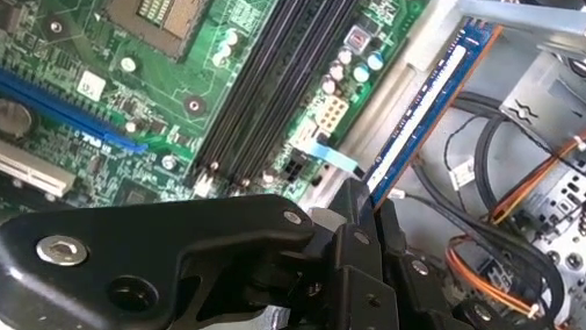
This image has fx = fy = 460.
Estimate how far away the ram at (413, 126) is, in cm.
14.4
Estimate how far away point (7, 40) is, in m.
0.235
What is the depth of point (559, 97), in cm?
23.1
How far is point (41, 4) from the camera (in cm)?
22.9
